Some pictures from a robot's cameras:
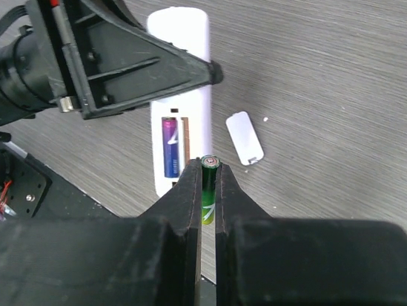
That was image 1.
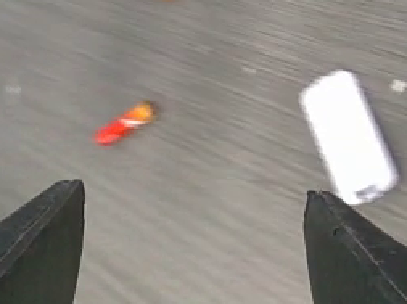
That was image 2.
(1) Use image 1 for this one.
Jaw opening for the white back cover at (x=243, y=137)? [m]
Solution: ~0.029 metres
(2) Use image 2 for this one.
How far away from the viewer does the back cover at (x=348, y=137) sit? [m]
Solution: ~0.284 metres
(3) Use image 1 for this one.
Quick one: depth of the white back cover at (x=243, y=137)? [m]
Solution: ~0.329 metres
